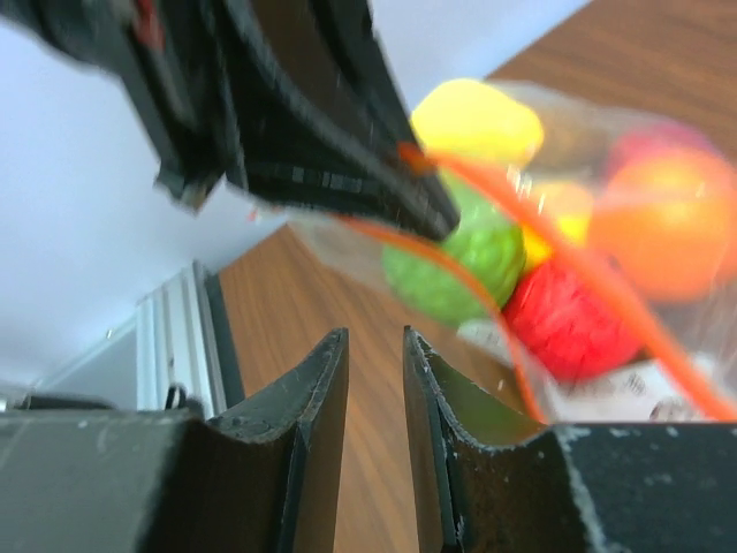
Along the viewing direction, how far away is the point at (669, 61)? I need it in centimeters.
around 39.4 cm
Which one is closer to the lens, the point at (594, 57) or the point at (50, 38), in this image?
the point at (50, 38)
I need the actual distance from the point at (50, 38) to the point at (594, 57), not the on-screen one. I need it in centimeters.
around 46.2 cm
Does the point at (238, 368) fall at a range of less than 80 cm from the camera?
yes
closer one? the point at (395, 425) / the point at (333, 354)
the point at (333, 354)
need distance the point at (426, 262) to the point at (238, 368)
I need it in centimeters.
around 29.2 cm
